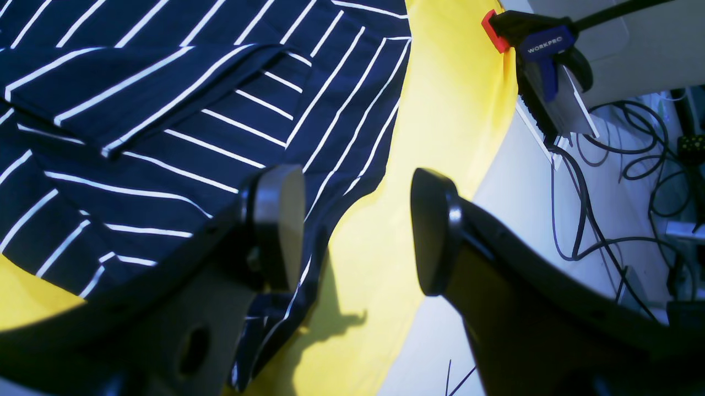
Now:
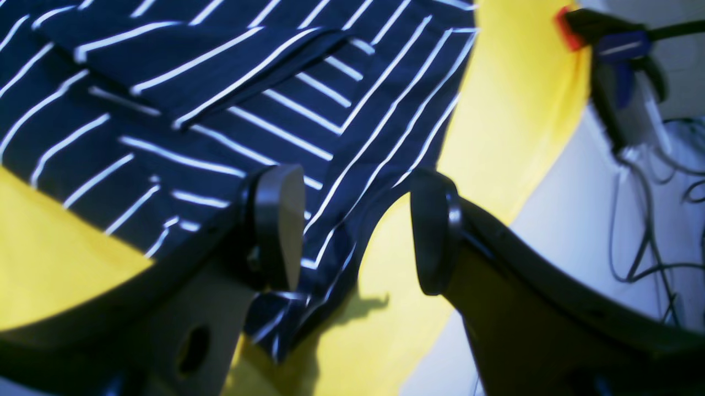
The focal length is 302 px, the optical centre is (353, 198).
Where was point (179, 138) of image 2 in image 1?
[108, 167]
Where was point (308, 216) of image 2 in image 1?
hidden
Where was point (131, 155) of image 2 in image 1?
[56, 190]
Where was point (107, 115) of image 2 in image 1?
[29, 152]
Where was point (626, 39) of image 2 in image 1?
[549, 36]
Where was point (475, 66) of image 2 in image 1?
[412, 72]
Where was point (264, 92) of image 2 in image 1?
[201, 112]
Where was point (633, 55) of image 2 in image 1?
[557, 50]
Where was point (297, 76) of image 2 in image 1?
[235, 92]
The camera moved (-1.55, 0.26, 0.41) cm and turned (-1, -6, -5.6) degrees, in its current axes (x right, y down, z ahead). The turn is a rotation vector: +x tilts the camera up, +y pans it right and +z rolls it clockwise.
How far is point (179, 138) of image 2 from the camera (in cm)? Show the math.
Same point in image 1: (108, 167)
Lens distortion: small
With the camera's turn undone = (108, 167) rotated by (1, 6, 5.6) degrees = (160, 144)
Parallax in x = 160 - 179 = -19 px
Pixels from centre = 160 - 353 = -193 px
Depth = (focal length × move right - pixels from centre × move ahead) / parallax = (302 × (-1.55) - (-193) × 0.41) / (-19) = (-468.1 - (-79.13)) / (-19) = -388.97 / (-19) = 20.5 cm
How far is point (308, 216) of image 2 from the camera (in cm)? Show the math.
Same point in image 1: hidden, so can't triangulate
Estimated depth ≈ 26.0 cm
